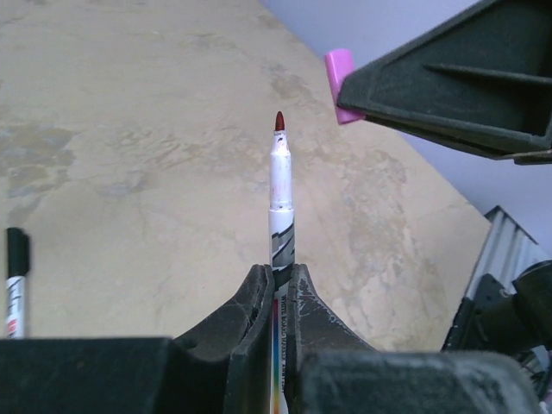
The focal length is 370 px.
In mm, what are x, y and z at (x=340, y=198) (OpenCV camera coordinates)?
(87, -11, 497)

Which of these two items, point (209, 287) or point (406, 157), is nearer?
point (209, 287)

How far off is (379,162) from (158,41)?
1.215ft

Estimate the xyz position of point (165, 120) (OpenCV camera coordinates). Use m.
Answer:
(-0.128, -0.101, 0.442)

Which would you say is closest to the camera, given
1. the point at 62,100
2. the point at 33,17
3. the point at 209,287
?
the point at 209,287

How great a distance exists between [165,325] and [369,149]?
0.42 metres

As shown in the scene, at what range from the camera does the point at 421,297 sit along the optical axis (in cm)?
45.2

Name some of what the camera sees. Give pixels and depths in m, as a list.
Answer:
- pink pen cap (339,74): 0.155 m
- white pen (280,198): 0.139 m

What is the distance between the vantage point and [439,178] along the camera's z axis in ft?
2.11

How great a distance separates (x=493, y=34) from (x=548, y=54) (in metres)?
0.02

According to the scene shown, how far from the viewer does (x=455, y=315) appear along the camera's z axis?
0.46 meters

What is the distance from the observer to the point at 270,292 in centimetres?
11.1

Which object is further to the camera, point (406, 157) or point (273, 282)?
point (406, 157)

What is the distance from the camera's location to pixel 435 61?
0.14m

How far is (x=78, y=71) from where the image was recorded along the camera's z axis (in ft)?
1.41

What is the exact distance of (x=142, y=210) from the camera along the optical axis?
36.1 cm

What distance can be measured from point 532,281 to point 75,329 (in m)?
0.43

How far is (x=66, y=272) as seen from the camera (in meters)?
0.30
